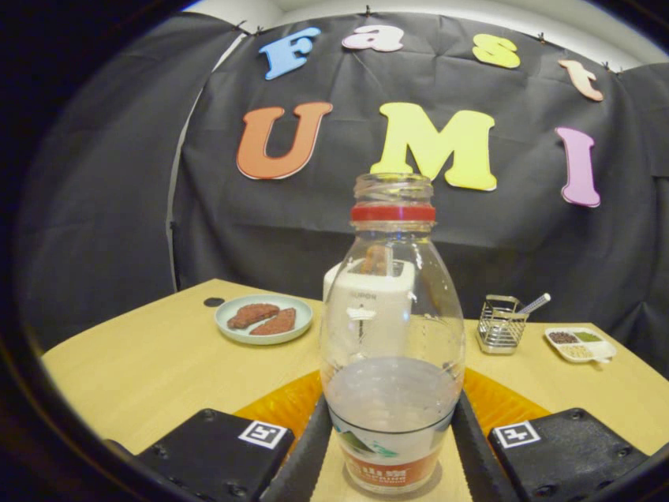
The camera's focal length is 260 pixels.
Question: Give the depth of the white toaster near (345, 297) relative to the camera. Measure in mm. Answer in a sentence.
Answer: The white toaster near (345, 297) lies at roughly 92 mm from the camera.

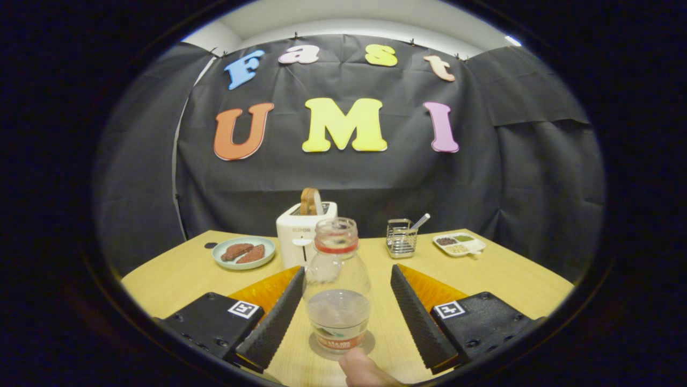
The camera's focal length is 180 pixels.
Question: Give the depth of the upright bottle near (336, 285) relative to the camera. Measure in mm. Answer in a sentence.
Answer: The upright bottle near (336, 285) lies at roughly 117 mm from the camera.

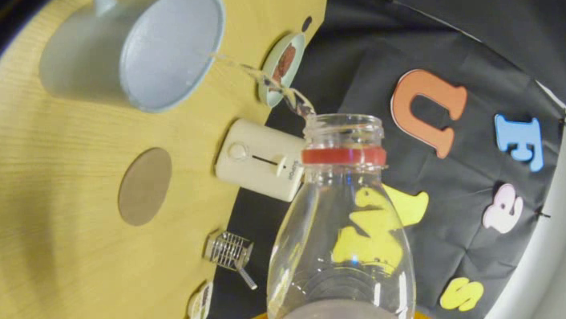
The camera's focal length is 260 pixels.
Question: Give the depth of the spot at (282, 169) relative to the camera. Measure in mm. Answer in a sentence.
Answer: The spot at (282, 169) lies at roughly 468 mm from the camera.

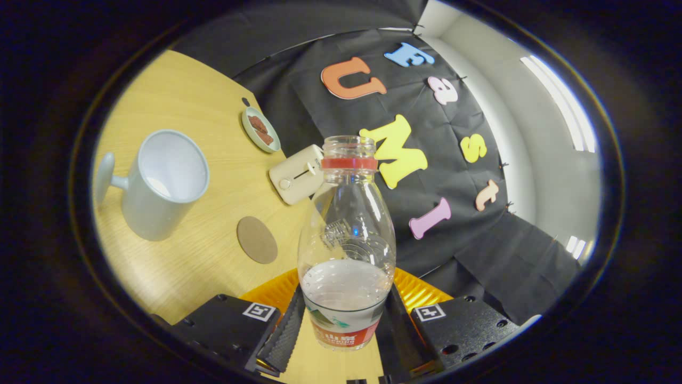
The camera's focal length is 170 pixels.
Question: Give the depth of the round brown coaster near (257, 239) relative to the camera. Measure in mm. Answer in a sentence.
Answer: The round brown coaster near (257, 239) lies at roughly 276 mm from the camera.

